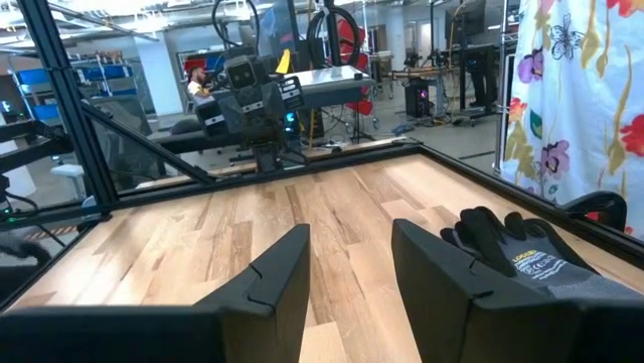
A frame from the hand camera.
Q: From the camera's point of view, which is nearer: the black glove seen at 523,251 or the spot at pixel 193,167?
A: The black glove seen at 523,251.
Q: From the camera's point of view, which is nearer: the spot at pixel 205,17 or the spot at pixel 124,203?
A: The spot at pixel 124,203.
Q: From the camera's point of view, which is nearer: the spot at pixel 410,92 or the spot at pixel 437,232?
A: The spot at pixel 437,232.
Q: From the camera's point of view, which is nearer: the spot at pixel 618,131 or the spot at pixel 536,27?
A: The spot at pixel 618,131.
